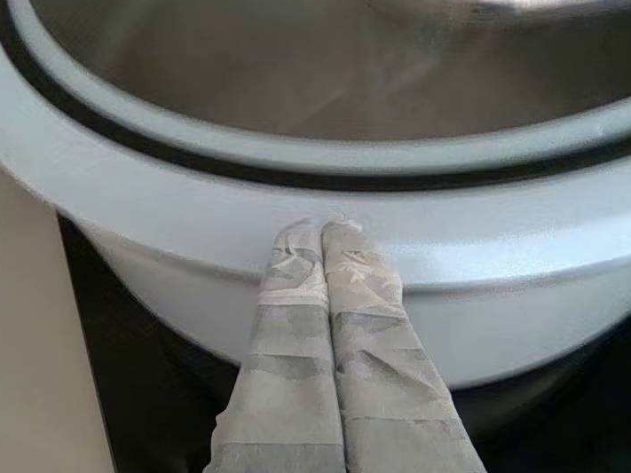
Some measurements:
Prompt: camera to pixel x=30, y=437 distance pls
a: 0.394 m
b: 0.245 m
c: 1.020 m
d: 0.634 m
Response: b

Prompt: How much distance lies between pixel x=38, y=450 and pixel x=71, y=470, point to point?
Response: 0.019 m

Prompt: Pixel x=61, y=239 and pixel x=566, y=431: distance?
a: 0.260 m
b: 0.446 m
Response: a

